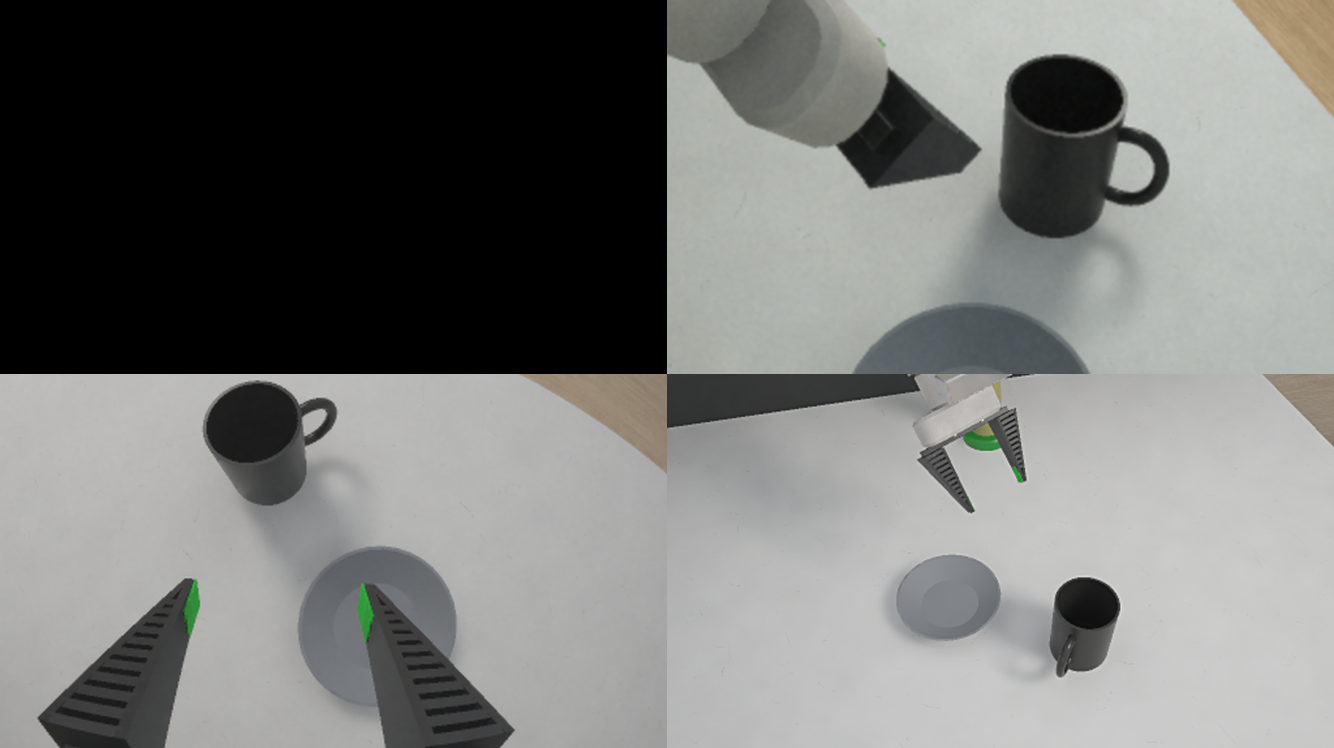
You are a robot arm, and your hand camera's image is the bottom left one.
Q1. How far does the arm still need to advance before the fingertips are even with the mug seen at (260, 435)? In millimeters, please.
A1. 244 mm

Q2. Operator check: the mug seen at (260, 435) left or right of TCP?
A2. left

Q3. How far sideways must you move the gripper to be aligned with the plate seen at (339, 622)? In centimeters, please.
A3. right: 5.0 cm

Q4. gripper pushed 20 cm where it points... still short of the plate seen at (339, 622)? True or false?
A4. false

